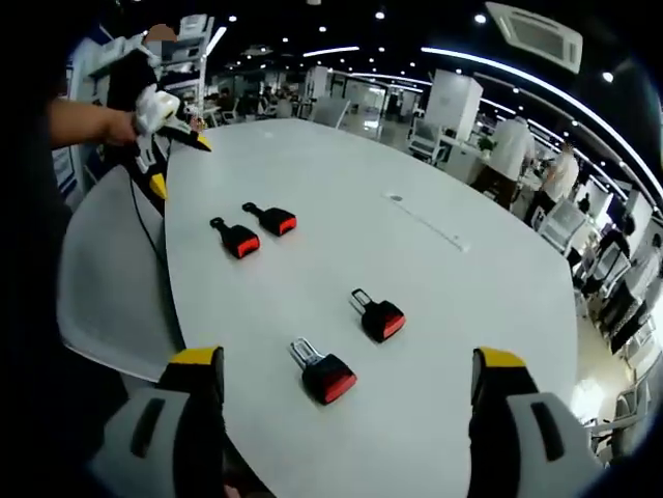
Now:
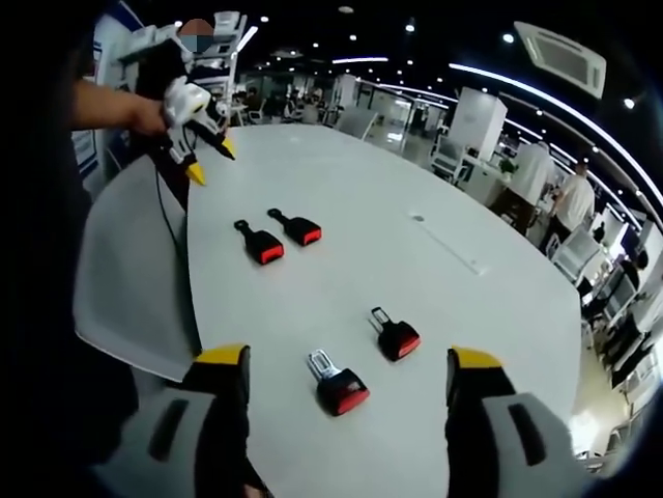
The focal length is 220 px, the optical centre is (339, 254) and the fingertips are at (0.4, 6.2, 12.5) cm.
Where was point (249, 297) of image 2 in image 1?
[228, 291]
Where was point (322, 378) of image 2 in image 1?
[306, 365]
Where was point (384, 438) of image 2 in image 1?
[377, 423]
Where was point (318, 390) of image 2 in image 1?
[303, 378]
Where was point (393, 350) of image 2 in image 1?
[377, 330]
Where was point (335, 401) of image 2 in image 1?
[322, 389]
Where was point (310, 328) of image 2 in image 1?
[291, 316]
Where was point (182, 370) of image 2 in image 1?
[159, 371]
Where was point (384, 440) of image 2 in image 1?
[377, 425]
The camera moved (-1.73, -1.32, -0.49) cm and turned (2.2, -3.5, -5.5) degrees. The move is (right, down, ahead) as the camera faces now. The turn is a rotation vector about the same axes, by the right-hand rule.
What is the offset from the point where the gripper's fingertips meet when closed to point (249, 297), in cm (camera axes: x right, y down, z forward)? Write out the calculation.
Same point in image 1: (228, 291)
Lens distortion: small
With the camera's turn undone = (228, 291) rotated by (-2.2, 3.5, 5.5) degrees = (240, 289)
Parallax in x = 240 − 249 = -9 px, too small to triangulate
Depth by eye ≈ 31.3 cm
Right of the camera ≈ -13.8 cm
Down from the camera ≈ 6.6 cm
Offset = (right, down, depth) − fingertips = (-13.8, 6.6, 31.3) − (0.4, 6.2, 12.5) = (-14.2, 0.4, 18.8) cm
Would closing now pinch that exact spot? no
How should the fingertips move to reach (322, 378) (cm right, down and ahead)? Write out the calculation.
Same point in image 1: (306, 365)
Lens distortion: too large to triangulate
Depth by eye ≈ 23.0 cm
Right of the camera ≈ -1.9 cm
Down from the camera ≈ 14.6 cm
Offset = (right, down, depth) − fingertips = (-1.9, 14.6, 23.0) − (0.4, 6.2, 12.5) = (-2.3, 8.4, 10.5) cm
Would closing now pinch that exact spot? no
